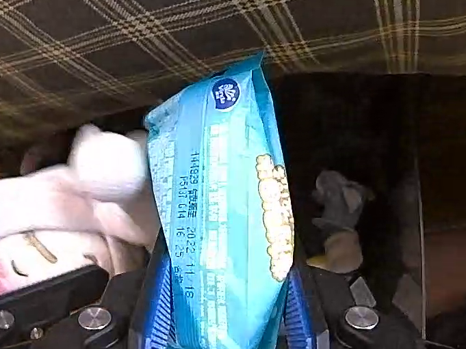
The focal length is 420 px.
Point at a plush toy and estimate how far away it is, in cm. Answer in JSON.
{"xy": [56, 214], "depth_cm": 14.7}
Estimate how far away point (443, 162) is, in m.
0.296
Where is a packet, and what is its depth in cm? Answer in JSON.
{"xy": [222, 166], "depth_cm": 10.3}
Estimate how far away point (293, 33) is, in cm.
16.0
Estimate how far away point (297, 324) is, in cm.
8.2
